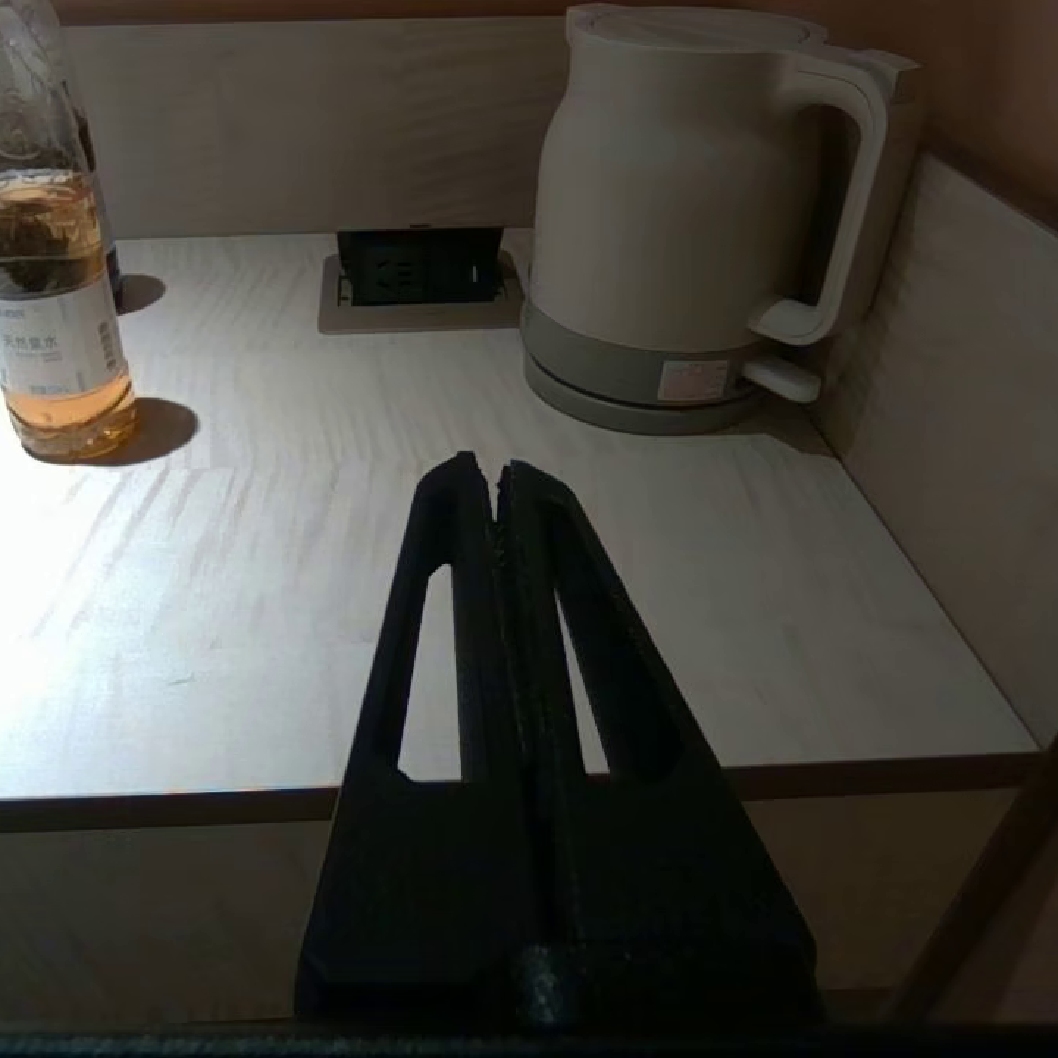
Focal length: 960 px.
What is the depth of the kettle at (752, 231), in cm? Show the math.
True size: about 16.6 cm
Opposite edges: (538, 192), (882, 256)
Size in the image = sqrt((882 - 538)^2 + (256 - 192)^2) = 350 px
Depth = focal length * true size / size in the image = 960 * 16.6 / 350 = 45.5 cm
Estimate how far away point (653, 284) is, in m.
0.456
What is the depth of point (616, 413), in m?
0.499
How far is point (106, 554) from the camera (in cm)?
43.0
